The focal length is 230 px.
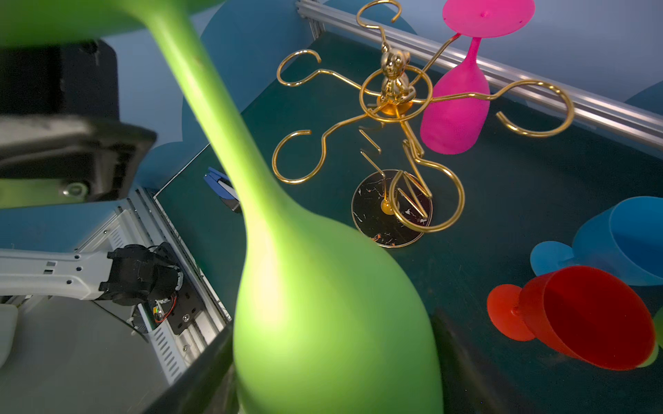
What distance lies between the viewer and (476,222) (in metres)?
0.432

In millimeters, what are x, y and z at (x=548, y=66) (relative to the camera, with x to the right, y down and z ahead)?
(406, -216, 439)

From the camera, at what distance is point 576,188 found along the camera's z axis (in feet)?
1.366

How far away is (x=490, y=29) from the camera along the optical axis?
210mm

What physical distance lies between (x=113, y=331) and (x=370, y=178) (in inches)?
24.82

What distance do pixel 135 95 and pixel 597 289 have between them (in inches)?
34.48

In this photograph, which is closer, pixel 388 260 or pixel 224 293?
pixel 388 260

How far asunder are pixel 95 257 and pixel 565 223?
0.776 metres

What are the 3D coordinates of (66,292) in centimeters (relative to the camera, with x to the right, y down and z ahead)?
(-39.8, 14.5, 34.7)

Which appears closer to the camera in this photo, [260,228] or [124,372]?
[260,228]

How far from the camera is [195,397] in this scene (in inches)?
2.38

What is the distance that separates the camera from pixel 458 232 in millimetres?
432

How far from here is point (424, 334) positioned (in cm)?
7.4

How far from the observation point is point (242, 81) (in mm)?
710

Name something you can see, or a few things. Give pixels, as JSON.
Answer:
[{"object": "gold wire rack", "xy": [394, 97]}]

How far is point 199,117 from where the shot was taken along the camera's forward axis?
0.063 m

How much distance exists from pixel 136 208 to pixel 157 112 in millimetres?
254

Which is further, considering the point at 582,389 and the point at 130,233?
the point at 130,233
